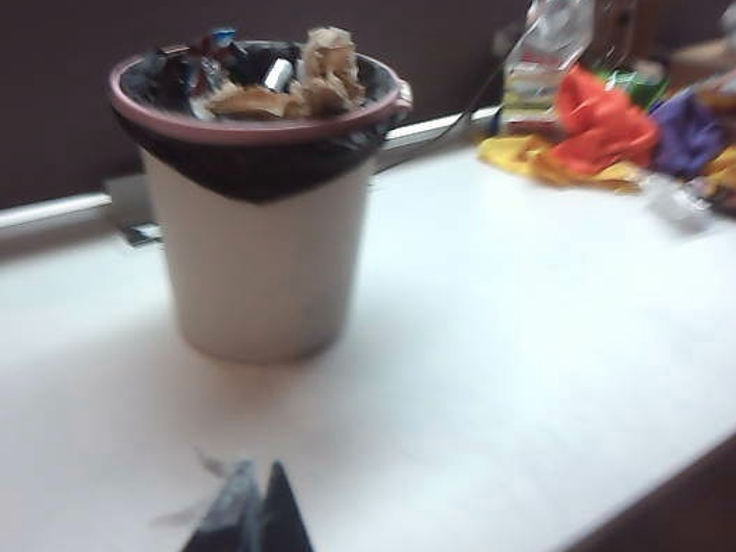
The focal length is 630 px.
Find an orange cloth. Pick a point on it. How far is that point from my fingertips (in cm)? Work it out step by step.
Where the fingertips would meet: pixel (262, 486), depth ~ 9.5 cm
Orange cloth: pixel (609, 132), depth ~ 99.3 cm
Forward = object depth - fingertip depth = 99.3 - 9.5 = 89.8 cm
Right of the fingertips ~ 45.3 cm
Down from the fingertips ~ -19.4 cm
Straight-line distance = sqrt(forward**2 + right**2 + down**2) = sqrt(89.8**2 + 45.3**2 + (-19.4)**2) = 102.4 cm
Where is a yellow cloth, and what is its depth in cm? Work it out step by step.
Location: (523, 154)
Opposite edges: (482, 142), (637, 186)
Span in pixels = sqrt((637 - 482)**2 + (186 - 142)**2) = 161 px
Actual span ~ 24.8 cm
Distance from the camera = focal length * actual span / span in pixels = 630 * 24.8 / 161 = 97.0 cm
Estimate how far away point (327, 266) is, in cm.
57.4
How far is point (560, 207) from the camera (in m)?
0.916
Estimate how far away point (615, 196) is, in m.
0.947
